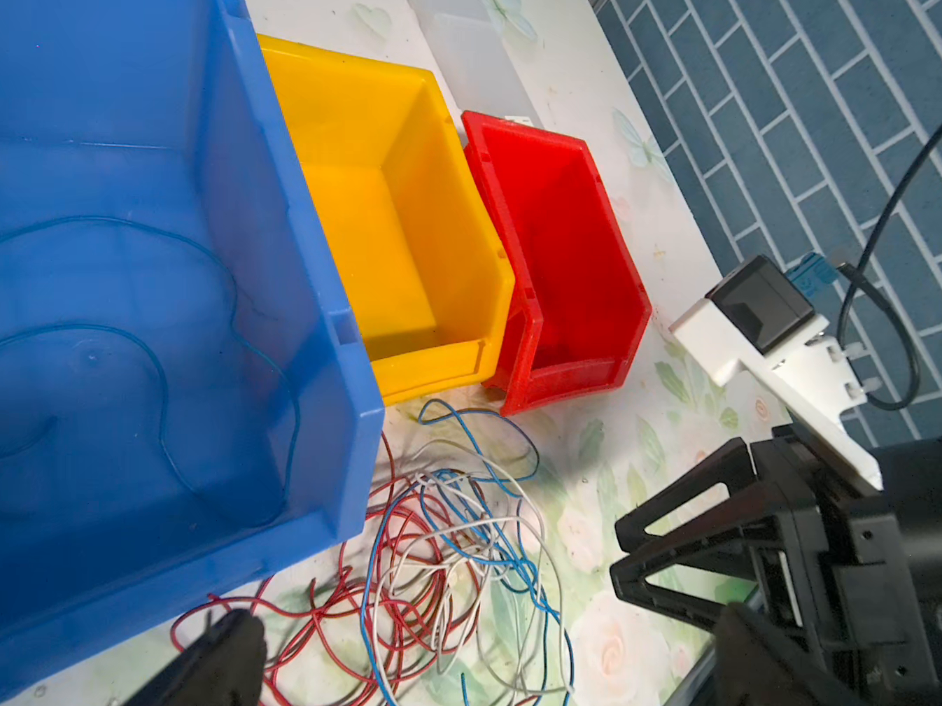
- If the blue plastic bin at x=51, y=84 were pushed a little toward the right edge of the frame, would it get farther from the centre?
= no
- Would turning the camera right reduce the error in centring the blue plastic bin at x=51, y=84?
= no
